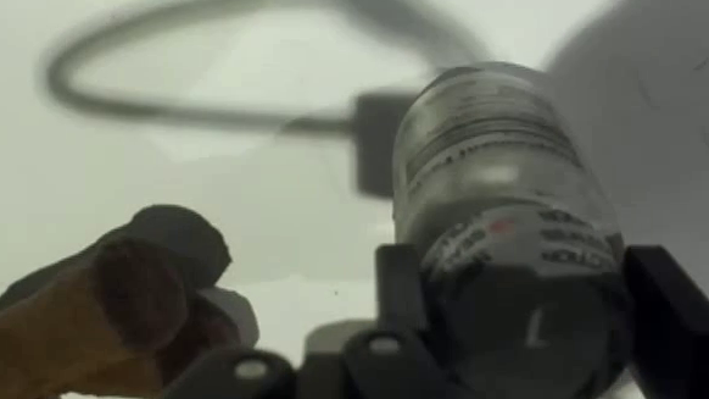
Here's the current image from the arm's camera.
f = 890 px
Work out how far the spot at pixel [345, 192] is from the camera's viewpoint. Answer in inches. Depth: 9.8 inches.
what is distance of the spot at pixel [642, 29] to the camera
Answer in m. Approximately 0.227 meters.
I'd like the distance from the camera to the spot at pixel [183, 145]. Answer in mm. That's 244 millimeters.
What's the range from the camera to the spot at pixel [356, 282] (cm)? Approximately 26.1 centimeters.
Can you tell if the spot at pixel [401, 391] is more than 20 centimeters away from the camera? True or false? false
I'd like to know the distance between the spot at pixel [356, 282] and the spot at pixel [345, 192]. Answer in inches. Close to 1.1 inches.
